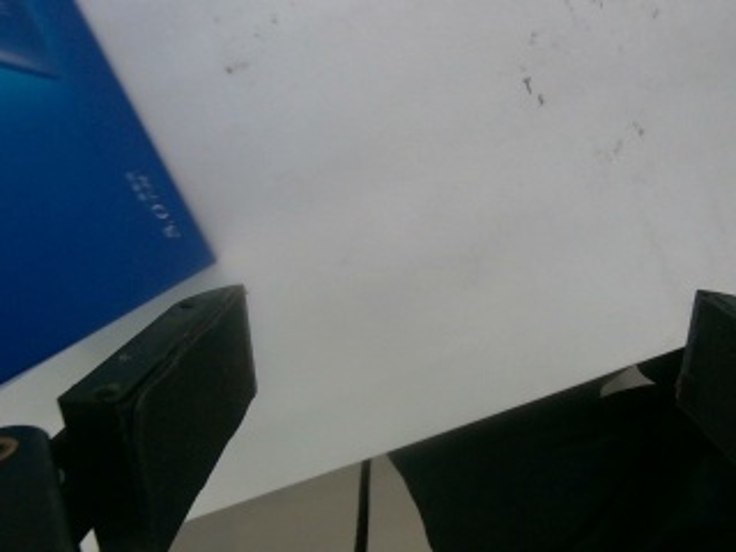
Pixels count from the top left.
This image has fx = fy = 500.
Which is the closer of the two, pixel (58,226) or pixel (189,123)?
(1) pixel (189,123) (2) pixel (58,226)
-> (2)
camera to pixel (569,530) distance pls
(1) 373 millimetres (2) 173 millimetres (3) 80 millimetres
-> (1)
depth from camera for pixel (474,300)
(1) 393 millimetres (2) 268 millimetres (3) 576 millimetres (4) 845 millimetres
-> (2)
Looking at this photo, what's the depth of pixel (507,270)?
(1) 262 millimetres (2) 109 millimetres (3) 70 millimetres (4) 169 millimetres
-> (1)
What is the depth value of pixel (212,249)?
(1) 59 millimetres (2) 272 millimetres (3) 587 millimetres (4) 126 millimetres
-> (2)
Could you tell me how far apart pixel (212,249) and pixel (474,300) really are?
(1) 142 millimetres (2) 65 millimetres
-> (1)
